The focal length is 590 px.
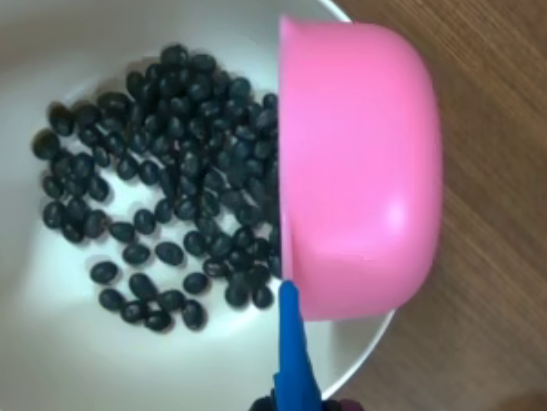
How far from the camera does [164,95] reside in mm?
245

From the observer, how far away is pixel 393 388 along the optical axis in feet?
0.998

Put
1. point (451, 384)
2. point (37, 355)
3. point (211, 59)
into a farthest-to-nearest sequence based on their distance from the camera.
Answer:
point (451, 384) > point (211, 59) > point (37, 355)

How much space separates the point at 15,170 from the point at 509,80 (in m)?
0.247

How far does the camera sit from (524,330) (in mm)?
314

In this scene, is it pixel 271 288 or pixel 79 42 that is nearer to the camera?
pixel 79 42

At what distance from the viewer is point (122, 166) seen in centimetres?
24.5

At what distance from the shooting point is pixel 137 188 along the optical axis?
249 mm

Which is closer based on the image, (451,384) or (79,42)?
(79,42)

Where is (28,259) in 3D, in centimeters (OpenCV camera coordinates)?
(-9.6, 2.1, 23.8)

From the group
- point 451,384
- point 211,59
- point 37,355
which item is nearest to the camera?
point 37,355

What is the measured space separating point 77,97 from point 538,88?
0.778 ft

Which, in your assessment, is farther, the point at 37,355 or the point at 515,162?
the point at 515,162

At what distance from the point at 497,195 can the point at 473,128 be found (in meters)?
0.039

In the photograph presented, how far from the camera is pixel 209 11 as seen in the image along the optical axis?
218mm

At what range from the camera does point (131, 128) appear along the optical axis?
0.245 metres

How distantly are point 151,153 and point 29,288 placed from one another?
0.071 metres

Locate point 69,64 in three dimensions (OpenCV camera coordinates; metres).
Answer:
(-0.077, -0.053, 0.229)

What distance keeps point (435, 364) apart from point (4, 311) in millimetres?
209

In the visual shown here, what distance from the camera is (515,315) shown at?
1.028 feet

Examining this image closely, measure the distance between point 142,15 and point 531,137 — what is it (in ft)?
0.703

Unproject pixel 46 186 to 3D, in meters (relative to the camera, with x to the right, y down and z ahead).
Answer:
(-0.090, -0.008, 0.242)

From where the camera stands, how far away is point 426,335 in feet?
1.006
